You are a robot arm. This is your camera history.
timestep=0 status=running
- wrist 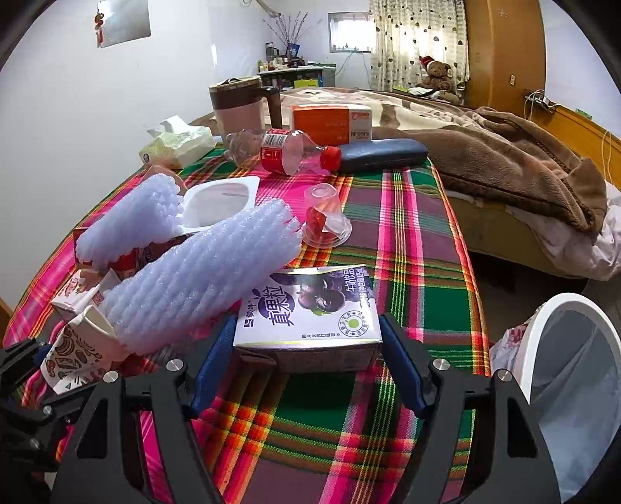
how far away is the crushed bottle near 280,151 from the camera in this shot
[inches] 10.1
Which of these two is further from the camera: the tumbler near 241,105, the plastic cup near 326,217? tumbler
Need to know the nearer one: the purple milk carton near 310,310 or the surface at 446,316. purple milk carton near 310,310
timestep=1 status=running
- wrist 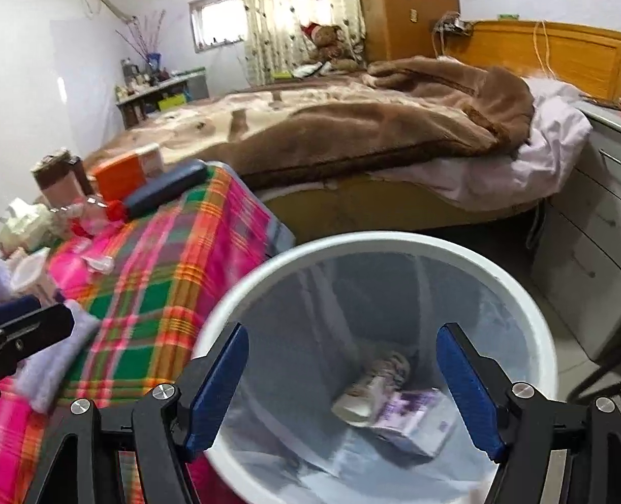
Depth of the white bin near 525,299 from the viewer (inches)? 7.1
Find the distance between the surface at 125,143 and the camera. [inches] 45.0
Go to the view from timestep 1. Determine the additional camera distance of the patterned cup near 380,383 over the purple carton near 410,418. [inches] 2.6
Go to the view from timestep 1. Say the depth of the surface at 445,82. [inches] 37.8
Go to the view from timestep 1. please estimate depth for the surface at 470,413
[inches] 2.8
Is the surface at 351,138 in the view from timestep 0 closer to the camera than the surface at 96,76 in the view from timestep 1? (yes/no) Yes
